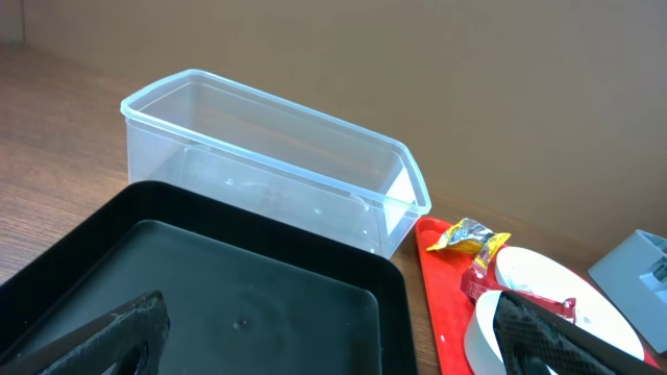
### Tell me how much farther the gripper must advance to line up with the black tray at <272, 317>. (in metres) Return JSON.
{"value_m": 0.138}

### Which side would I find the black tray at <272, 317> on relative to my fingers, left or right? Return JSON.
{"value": "left"}

